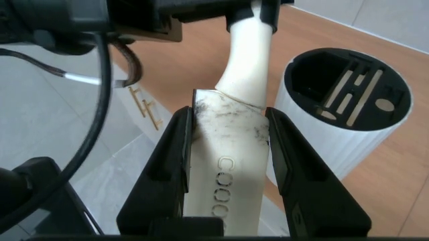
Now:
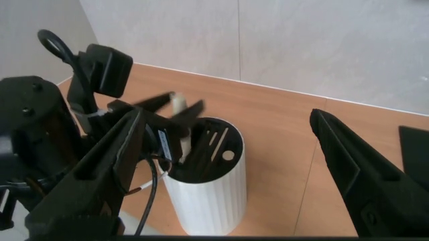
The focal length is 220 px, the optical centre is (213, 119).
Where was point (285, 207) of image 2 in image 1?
[396, 188]
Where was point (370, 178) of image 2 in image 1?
on the gripper
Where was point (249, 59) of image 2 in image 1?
out of view
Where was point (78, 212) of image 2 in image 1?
on the gripper
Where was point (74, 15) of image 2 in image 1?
out of view
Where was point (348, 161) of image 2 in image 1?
on the gripper
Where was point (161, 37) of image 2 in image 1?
out of view
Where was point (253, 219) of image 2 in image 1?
[351, 189]
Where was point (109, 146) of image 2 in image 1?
on the gripper
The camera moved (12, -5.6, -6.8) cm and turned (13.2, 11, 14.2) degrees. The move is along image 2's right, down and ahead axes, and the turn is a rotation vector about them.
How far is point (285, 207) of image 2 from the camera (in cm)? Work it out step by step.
Same point in image 1: (396, 188)
Lens distortion: small
Without the rotation = (396, 188) rotated by (-13.2, -11, -14.2) degrees = (360, 193)
Shift in x = 360 - 285 = 75 px
Pixels from centre = 360 - 213 = 147 px
Depth = (focal length * move right - pixels from centre * move ahead) / shift = (220 * 12 - 147 * (-6.8)) / 75 = (2640 - (-999.6)) / 75 = 3639.6 / 75 = 48.5 cm
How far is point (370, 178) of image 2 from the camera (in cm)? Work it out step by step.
Same point in image 1: it moves with the camera, so can't triangulate
Depth ≈ 7.7 cm
